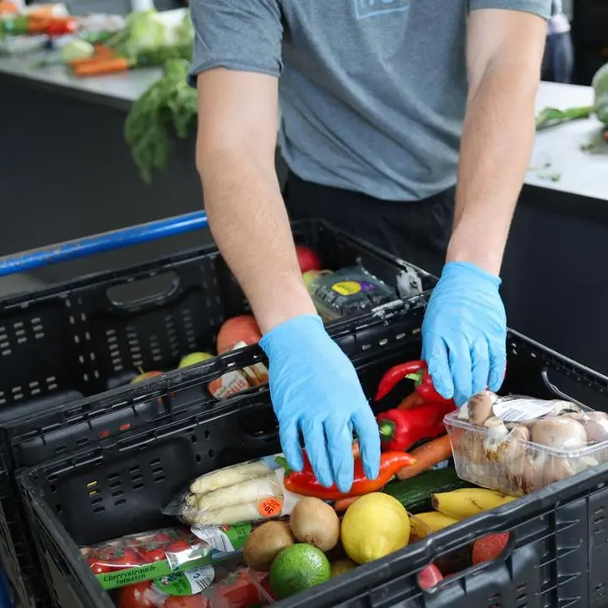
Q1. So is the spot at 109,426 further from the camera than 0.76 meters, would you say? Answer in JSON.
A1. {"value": true}

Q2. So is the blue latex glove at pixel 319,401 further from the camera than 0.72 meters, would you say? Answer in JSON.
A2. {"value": true}

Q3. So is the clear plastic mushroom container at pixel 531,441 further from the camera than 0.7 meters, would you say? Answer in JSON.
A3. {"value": true}

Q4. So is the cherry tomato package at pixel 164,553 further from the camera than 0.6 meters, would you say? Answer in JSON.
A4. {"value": true}

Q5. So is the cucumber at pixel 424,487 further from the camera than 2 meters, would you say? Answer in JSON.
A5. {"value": false}

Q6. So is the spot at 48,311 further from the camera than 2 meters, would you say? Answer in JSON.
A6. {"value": false}

